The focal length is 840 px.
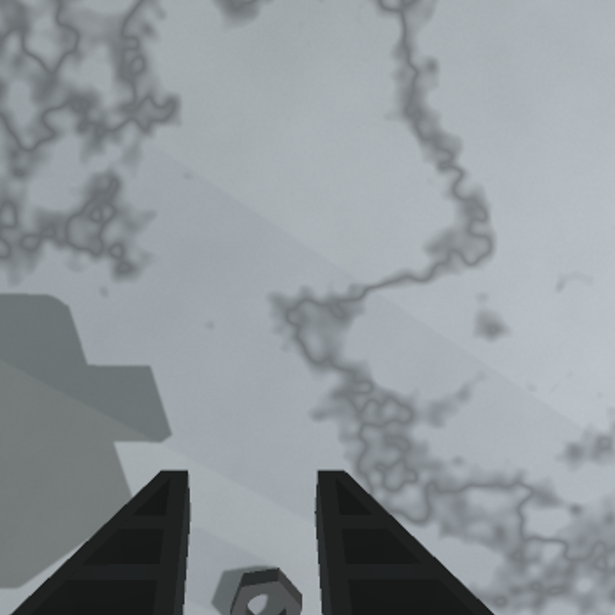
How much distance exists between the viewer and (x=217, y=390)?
24.7 centimetres

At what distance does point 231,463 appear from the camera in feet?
0.82

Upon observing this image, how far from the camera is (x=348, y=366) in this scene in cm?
24.8

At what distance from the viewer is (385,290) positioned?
246 mm

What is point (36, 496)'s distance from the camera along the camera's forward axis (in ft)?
0.82

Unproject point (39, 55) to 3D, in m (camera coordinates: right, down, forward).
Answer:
(-0.076, -0.071, 0.238)

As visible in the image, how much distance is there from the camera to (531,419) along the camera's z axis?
251 mm

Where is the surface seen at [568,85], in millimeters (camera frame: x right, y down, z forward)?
(73, -62, 242)

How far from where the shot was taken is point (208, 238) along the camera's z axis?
0.24m

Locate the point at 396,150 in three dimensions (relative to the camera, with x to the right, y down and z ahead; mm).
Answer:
(25, -45, 243)

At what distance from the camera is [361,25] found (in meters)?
0.24

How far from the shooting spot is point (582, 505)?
0.25 m

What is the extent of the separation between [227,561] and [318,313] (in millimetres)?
81
